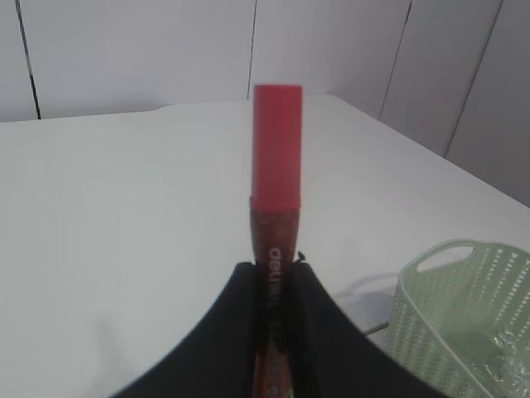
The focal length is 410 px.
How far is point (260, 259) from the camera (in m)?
0.107
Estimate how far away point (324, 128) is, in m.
0.777
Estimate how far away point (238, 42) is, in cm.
80.2
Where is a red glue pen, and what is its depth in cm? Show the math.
Pixel: (275, 201)
Endpoints: (253, 240), (295, 242)
Size in the image = sqrt((295 - 253)^2 + (242 - 240)^2) = 42 px
Physical size ≈ 1.1 cm
Depth = focal length * physical size / size in the image = 410 * 1.1 / 42 = 10.7 cm
